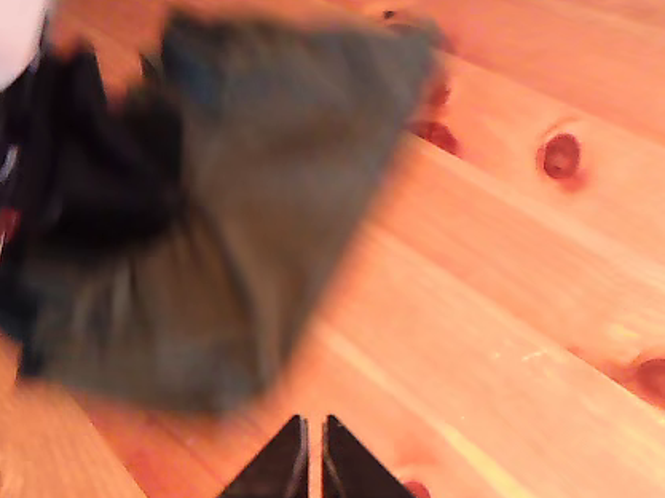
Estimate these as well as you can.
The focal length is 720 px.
Estimate how far from the lens the surface at (x=579, y=382) is. (Unit: inches) Roughly is fine. Reply in plain English.
Roughly 10 inches.
Estimate how far from the lens the surface at (x=324, y=387) is. (Unit: inches) Roughly is fine. Reply in plain English.
Roughly 11 inches.
Estimate how far from the lens the surface at (x=550, y=246) is. (Unit: inches) Roughly is fine. Reply in plain English.
Roughly 11 inches.
Estimate how far from the lens the surface at (x=554, y=316) is. (Unit: inches) Roughly is fine. Reply in plain English.
Roughly 10 inches.
Estimate how far from the lens the surface at (x=133, y=422) is. (Unit: inches) Roughly is fine. Reply in plain English.
Roughly 11 inches.
Estimate how far from the lens the surface at (x=509, y=251) is. (Unit: inches) Roughly is fine. Reply in plain English.
Roughly 11 inches.
Checking: how far is the surface at (x=638, y=342) from my camera right now? (Unit: inches) Roughly is fine. Reply in plain English.
10 inches.
If I drew a straight line from the surface at (x=324, y=387) to the surface at (x=550, y=246), how long would it be? (Unit: inches) Roughly is fine. Reply in plain English.
I'd say 4 inches.
